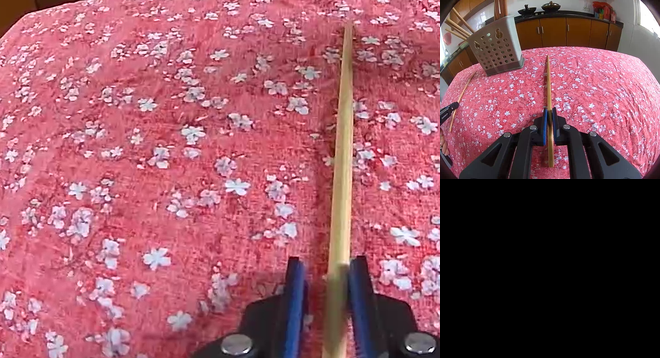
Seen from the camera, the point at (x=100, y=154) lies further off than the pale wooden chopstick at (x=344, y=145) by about 3.6 cm.
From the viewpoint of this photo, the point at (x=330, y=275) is 12.0 cm away.
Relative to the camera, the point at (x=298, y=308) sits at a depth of 9.3 cm.
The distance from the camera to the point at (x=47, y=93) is 23.7 cm.
